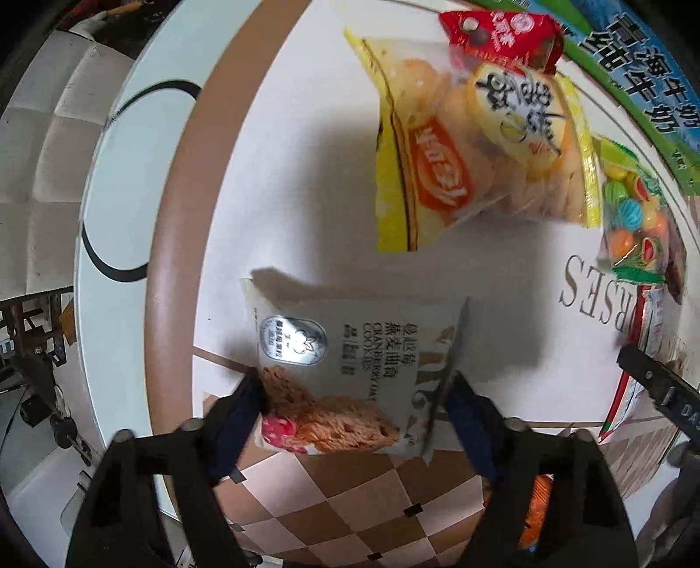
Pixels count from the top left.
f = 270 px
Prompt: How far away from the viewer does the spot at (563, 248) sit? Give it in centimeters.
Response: 9 cm.

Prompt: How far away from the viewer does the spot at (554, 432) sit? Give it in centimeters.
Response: 11 cm.

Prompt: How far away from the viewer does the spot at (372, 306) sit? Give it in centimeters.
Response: 9 cm.

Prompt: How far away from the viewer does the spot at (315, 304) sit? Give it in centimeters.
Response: 9 cm.

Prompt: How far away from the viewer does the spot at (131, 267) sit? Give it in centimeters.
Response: 10 cm.

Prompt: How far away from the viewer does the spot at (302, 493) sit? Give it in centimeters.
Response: 12 cm.

